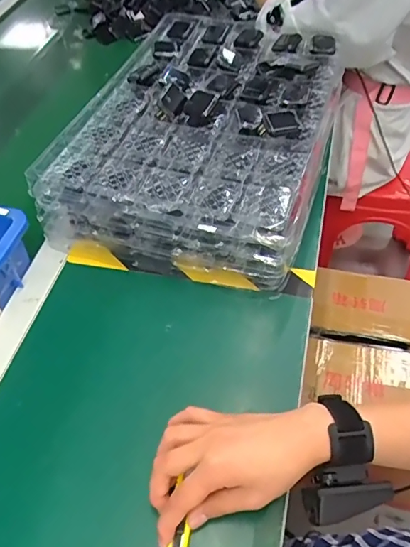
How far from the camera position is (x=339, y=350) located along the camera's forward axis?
82.3cm

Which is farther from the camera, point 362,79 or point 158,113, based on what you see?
point 362,79

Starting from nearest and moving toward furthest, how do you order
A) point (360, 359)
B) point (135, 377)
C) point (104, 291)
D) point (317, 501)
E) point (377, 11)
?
point (317, 501) < point (135, 377) < point (104, 291) < point (377, 11) < point (360, 359)

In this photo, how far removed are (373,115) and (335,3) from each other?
0.251 metres

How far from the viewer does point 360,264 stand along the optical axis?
149.3 centimetres

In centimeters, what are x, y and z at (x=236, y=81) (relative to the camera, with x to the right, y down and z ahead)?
(4.6, -27.5, 66.8)

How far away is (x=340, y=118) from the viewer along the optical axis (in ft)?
3.044

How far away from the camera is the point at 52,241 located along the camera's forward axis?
583 millimetres

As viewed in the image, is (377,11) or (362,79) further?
(362,79)

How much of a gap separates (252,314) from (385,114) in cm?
59.7

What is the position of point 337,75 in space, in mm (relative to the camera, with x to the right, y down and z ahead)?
(201, -299, 705)

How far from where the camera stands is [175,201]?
513 millimetres

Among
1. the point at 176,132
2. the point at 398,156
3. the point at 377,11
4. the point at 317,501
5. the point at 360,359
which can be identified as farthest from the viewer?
the point at 398,156

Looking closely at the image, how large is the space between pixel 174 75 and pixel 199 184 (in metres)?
0.234

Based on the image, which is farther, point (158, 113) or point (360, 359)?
point (360, 359)

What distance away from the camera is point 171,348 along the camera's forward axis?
1.658ft

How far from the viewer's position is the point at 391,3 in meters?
0.701

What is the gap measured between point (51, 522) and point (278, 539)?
0.190 m

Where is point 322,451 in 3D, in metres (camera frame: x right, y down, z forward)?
(0.091, 0.138, 0.360)

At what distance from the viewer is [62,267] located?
571 millimetres

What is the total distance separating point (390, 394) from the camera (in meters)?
0.762

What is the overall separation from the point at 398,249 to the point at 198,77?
1.063m

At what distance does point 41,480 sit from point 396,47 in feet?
2.717
